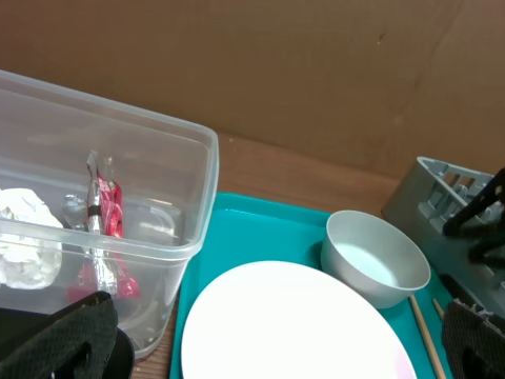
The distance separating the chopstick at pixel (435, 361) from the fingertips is 0.290m.
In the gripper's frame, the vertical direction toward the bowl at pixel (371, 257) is down.
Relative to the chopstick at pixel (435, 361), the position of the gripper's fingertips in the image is higher.
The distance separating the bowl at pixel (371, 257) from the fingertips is 0.339m.
